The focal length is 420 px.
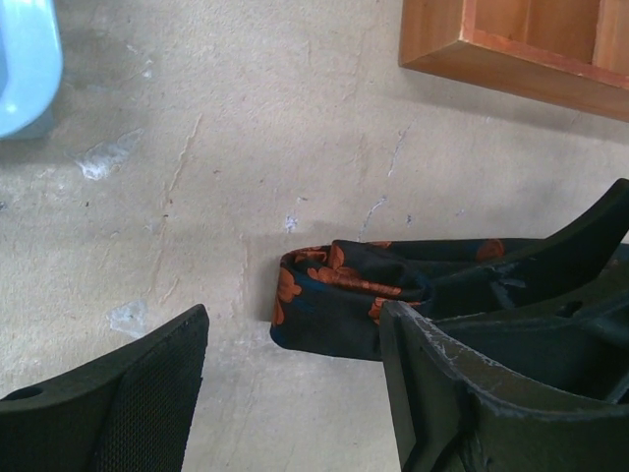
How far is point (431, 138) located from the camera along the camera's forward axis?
23.9 cm

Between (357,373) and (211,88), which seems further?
(357,373)

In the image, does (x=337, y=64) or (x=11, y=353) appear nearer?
(x=11, y=353)

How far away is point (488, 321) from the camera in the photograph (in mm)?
160

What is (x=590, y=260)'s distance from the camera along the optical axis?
0.639 ft

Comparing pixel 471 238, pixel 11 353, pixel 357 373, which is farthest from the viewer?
pixel 471 238

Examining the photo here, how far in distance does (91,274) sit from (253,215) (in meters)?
0.074

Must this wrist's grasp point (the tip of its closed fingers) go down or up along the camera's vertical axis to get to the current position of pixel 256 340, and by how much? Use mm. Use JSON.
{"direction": "down", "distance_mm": 26}

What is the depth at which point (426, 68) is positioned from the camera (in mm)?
222

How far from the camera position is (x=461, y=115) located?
24.5 cm

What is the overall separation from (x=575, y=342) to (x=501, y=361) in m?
0.027

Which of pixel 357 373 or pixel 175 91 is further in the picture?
pixel 357 373

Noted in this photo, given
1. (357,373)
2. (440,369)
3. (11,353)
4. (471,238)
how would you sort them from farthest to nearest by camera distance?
(471,238) → (357,373) → (11,353) → (440,369)

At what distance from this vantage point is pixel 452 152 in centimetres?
24.6

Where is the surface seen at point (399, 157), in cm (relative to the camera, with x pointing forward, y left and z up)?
(23.2, -4.7, 4.3)

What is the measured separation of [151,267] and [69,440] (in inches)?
5.07

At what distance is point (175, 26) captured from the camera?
0.180 meters

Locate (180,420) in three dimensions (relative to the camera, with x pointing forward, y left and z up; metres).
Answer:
(0.115, 0.037, -0.050)

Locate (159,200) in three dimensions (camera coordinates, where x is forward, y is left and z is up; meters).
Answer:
(0.186, 0.068, 0.016)

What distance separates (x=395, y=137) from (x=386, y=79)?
0.100ft

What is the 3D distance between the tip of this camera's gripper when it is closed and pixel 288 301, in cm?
4.0

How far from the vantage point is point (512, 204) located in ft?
0.882

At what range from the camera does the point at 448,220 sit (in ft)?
0.822

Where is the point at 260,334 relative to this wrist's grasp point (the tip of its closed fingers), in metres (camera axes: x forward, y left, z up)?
(0.065, 0.022, -0.023)

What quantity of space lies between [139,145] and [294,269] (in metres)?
0.085

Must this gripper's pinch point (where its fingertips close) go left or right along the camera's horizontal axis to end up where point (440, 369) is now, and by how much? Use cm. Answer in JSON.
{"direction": "right", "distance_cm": 3.2}

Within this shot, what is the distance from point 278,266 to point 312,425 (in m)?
0.092
